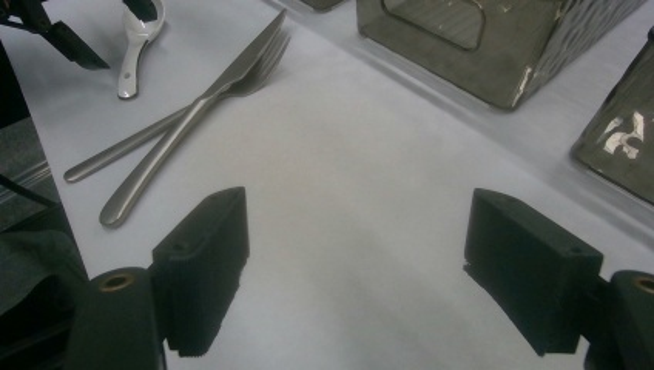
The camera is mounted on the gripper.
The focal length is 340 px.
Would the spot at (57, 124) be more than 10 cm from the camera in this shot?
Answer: yes
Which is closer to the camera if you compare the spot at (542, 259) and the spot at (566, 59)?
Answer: the spot at (542, 259)
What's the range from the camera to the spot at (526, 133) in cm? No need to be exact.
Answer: about 21 cm
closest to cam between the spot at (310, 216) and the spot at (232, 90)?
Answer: the spot at (310, 216)
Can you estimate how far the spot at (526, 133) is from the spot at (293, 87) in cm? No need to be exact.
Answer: about 17 cm
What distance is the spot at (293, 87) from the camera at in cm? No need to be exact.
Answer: about 26 cm
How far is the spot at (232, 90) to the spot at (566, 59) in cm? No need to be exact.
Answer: about 24 cm
